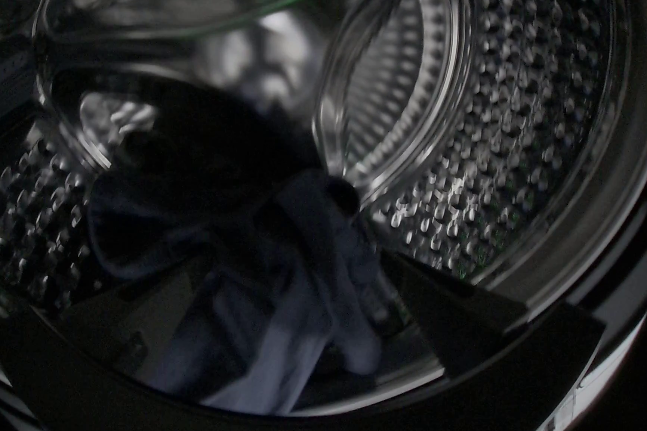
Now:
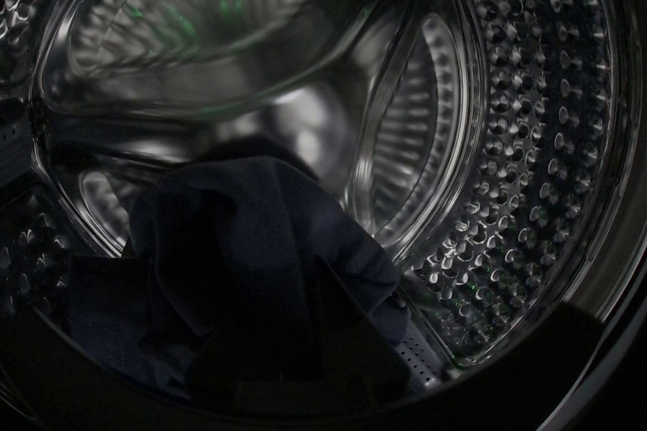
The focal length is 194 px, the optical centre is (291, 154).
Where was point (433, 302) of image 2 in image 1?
[393, 243]
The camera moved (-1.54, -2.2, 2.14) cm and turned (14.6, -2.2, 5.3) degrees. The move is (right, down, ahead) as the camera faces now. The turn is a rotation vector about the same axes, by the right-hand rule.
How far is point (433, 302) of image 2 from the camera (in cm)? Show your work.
In image 1: (393, 243)
Lens distortion: too large to triangulate
Estimated depth ≈ 17.5 cm
